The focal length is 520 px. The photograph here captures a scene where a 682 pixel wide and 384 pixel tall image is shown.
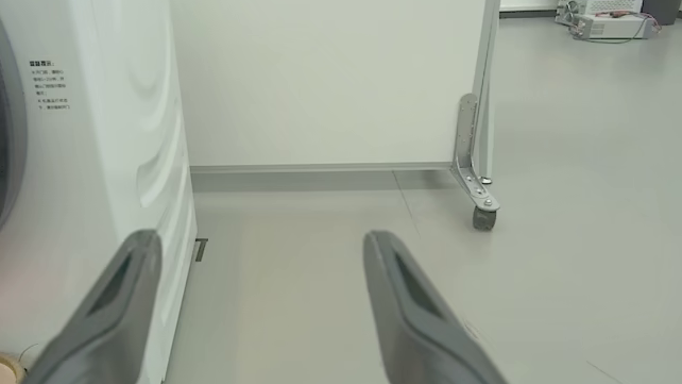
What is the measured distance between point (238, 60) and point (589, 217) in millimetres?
771

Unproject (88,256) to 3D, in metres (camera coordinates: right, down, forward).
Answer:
(-0.265, 0.066, 0.508)

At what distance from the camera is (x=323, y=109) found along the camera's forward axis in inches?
44.79

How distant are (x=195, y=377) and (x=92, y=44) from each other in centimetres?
46.5

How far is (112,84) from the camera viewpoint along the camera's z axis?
499 millimetres

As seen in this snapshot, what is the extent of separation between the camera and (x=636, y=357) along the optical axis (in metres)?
0.77

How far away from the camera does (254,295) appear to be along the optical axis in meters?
0.88

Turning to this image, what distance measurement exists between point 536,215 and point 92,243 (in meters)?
0.91

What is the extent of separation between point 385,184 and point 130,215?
2.681 ft

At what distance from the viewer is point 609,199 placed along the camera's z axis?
1213 mm

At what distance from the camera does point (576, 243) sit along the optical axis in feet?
3.44

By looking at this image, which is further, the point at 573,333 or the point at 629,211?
the point at 629,211

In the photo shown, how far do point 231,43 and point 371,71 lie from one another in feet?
0.95

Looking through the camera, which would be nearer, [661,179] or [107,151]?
[107,151]

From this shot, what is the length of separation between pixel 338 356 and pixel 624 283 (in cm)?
50.4

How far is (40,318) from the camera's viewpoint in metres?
0.53

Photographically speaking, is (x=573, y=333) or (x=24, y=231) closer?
(x=24, y=231)

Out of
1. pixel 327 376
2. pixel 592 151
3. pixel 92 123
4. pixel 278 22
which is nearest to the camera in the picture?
pixel 92 123

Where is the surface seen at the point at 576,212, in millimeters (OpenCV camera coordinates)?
(467, 44, 1159)

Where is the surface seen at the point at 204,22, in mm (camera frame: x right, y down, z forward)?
(-272, -335, 1030)

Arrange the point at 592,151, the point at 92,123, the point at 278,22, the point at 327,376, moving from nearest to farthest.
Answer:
the point at 92,123, the point at 327,376, the point at 278,22, the point at 592,151

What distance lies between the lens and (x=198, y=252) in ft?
3.25

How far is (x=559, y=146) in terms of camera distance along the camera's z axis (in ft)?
4.91
